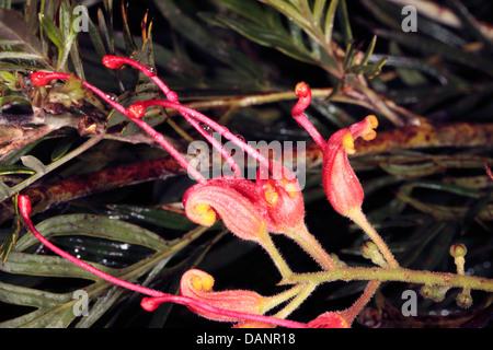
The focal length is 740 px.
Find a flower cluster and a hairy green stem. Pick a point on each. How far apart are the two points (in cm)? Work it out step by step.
Flower cluster: at (242, 206), depth ~ 7.0 cm
Hairy green stem: at (275, 255), depth ~ 7.1 cm
Difference in the image plane ~ 0.6 cm
Depth difference = 7.1 - 7.0 = 0.1 cm
Straight-line distance = sqrt(difference in the image plane**2 + depth difference**2) = sqrt(0.6**2 + 0.1**2) = 0.6 cm
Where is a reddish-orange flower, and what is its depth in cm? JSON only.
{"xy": [342, 167], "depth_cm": 7.0}
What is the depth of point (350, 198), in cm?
7.2
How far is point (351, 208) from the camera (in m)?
0.07
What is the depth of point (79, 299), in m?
0.08
